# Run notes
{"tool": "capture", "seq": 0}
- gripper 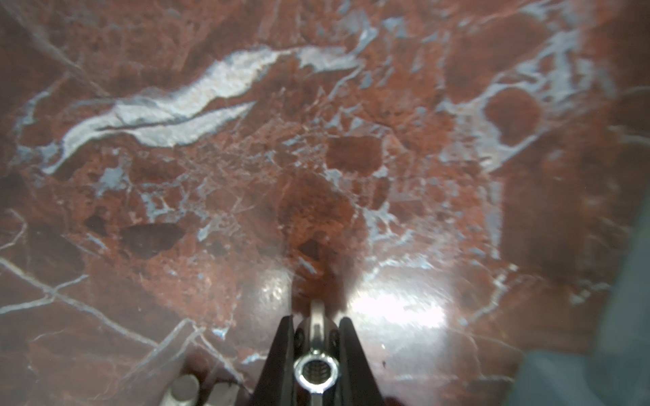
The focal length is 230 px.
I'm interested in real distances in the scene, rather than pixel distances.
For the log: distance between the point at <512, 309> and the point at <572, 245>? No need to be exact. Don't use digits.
Thirty-three millimetres.

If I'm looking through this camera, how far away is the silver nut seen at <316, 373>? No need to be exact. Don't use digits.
Sixty-seven millimetres.

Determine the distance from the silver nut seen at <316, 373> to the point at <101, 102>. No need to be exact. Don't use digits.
One hundred twelve millimetres.

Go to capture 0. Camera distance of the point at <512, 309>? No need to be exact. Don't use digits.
Ninety-nine millimetres.

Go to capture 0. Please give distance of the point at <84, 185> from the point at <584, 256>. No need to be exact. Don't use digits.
Two hundred millimetres.

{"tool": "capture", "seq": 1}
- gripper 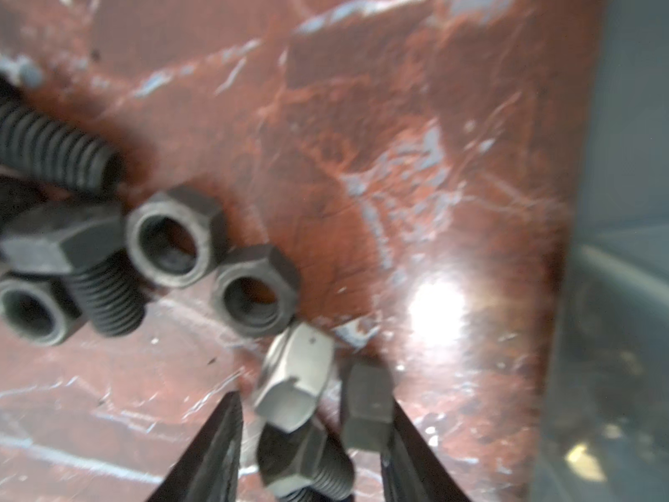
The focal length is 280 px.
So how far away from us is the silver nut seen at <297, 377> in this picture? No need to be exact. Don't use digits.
Sixty-four millimetres.

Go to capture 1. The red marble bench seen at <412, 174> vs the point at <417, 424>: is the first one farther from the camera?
Nope.

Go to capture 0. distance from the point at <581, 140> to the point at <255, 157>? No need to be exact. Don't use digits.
One hundred fourteen millimetres.

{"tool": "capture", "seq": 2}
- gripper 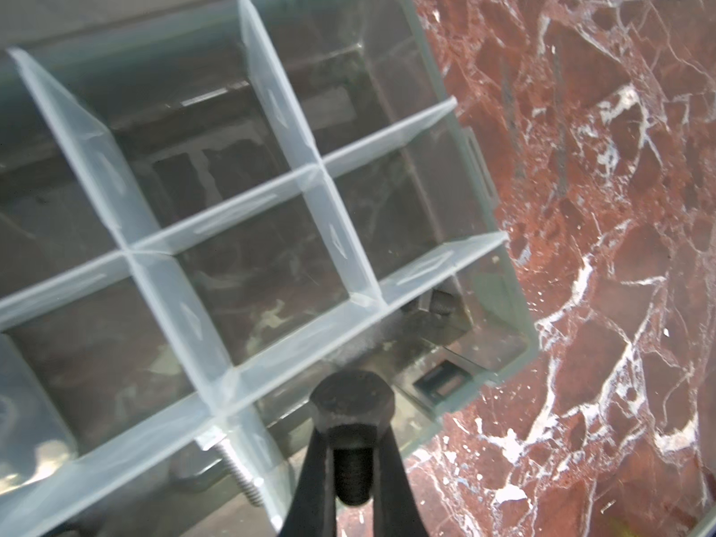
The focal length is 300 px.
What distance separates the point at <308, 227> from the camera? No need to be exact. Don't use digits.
One hundred seventy-four millimetres.

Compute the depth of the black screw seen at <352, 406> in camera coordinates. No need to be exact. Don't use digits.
Eighty-three millimetres.

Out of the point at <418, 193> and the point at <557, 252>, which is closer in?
The point at <418, 193>.

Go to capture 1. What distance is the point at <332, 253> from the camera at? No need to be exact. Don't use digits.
Seventy-six millimetres.

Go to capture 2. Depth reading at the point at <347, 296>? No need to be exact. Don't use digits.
One hundred eighty millimetres.

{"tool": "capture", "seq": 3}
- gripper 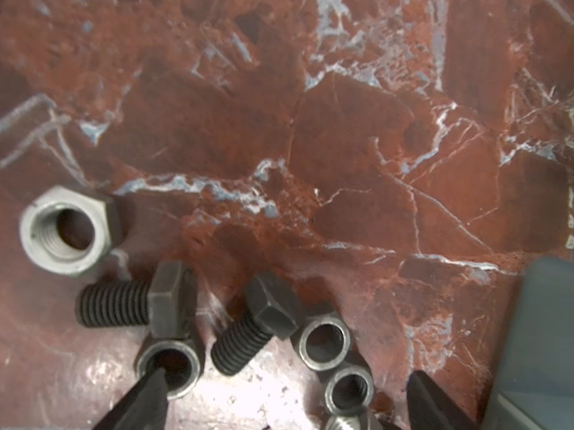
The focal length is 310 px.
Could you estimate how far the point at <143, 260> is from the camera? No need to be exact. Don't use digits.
One hundred eleven millimetres.

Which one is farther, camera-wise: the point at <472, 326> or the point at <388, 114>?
The point at <472, 326>.

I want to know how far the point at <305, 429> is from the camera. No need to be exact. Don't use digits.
One hundred thirty-four millimetres.

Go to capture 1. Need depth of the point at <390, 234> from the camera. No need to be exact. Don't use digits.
Seventy-four millimetres.

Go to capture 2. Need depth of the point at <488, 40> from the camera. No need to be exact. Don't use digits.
Two hundred eleven millimetres.

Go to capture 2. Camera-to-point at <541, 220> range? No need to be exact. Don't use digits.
Two hundred twenty-six millimetres.

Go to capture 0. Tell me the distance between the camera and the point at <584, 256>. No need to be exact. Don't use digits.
Ninety-one millimetres.

